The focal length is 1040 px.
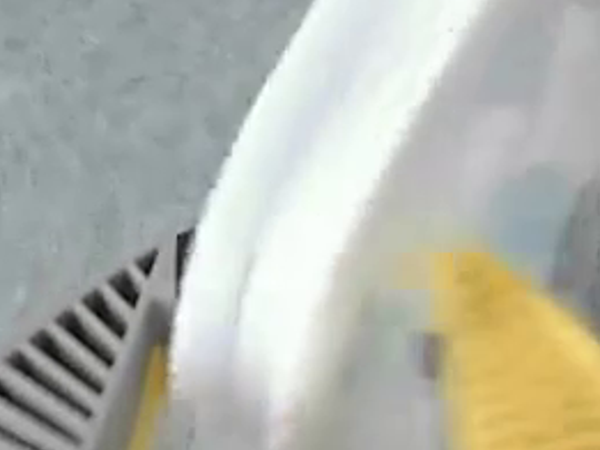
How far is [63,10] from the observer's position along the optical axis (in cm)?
44.1

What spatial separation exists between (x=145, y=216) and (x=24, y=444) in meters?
0.285

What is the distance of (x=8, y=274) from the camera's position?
38.1 cm

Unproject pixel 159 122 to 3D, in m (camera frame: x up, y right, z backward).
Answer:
(0.039, -0.054, -0.398)

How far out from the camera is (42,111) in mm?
416

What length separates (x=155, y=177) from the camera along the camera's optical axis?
0.386 metres

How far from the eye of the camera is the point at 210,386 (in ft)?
0.395

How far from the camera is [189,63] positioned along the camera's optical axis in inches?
16.10

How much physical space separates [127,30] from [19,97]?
5.2 cm

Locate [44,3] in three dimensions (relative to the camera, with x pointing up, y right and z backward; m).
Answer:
(0.097, -0.112, -0.446)

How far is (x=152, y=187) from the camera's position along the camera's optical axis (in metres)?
0.384

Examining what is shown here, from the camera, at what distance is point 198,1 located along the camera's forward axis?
42.4cm

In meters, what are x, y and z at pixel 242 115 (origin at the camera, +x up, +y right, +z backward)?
(0.041, -0.021, -0.390)

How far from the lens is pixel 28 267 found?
0.381 meters

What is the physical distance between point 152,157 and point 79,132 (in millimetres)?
37
